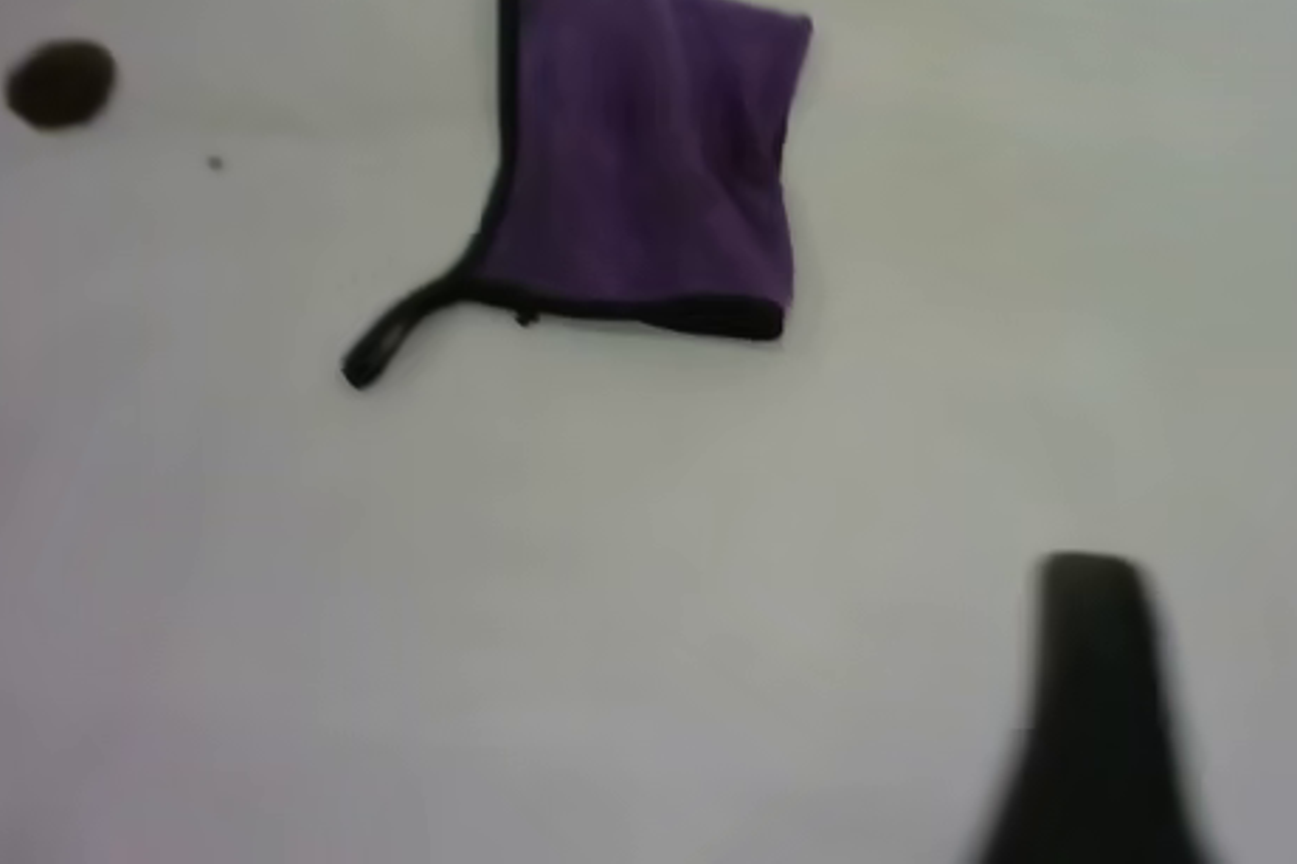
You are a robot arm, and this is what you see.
Not the length, the width: how wide is the stain (centimetres)? -> 3.5 centimetres.
Along the viewing direction, how far away is the stain (centimetres)? -> 57.8 centimetres.
Say how far the stain at (63,85) is from the rag at (640,147). (Unit: centimetres) -> 19.4 centimetres.
Please tell me the depth of the rag as seen from the camera. (Unit: centimetres) -> 57.3 centimetres.
